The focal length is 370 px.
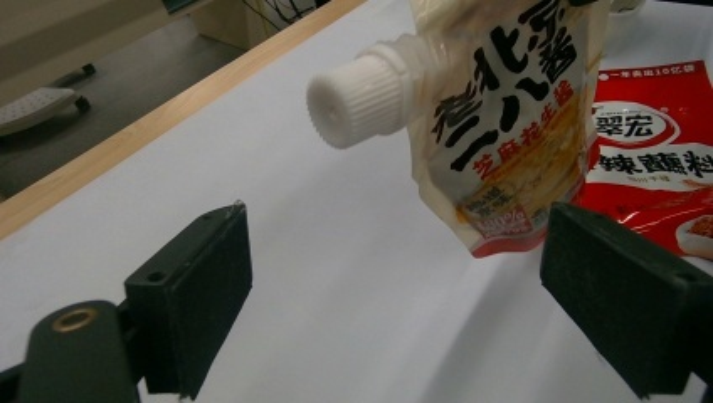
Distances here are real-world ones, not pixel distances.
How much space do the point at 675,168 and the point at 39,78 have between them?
58.80 inches

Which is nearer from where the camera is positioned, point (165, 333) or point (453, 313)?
point (165, 333)

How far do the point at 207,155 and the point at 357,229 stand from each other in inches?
6.93

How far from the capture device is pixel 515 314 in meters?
0.22

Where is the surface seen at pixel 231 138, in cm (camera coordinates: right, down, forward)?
(-12.6, -6.3, 36.4)

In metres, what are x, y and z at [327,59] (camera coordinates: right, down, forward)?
(-0.036, -0.172, 0.441)

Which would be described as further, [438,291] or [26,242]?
[26,242]

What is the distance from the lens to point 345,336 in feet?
0.74

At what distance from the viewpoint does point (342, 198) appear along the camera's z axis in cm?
29.6

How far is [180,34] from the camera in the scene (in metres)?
1.96

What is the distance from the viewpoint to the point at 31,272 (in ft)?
0.93

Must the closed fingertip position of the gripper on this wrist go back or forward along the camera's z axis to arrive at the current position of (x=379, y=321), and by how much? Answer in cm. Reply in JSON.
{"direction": "forward", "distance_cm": 11.4}

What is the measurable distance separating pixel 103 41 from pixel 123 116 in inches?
15.84

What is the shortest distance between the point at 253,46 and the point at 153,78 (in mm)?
485

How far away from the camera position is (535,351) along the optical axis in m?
0.21

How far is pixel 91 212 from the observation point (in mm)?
320

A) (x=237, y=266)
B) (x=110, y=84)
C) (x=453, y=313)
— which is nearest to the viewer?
(x=237, y=266)

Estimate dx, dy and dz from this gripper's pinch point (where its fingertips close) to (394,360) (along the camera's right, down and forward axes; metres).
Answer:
(0.012, 0.085, 0.099)

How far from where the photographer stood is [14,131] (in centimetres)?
142.8

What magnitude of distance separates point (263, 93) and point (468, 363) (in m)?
0.34

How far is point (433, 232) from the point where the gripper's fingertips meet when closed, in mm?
160

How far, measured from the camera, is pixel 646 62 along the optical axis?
364mm

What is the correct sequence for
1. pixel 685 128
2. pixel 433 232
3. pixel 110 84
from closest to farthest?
pixel 433 232 → pixel 685 128 → pixel 110 84

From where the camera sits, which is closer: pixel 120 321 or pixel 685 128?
pixel 120 321

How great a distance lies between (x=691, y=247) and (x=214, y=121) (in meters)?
0.41

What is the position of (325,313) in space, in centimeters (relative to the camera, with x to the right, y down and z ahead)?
(-2.0, 7.2, 23.6)

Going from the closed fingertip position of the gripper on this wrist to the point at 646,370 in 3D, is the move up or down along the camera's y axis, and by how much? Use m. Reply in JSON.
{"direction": "down", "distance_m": 0.020}
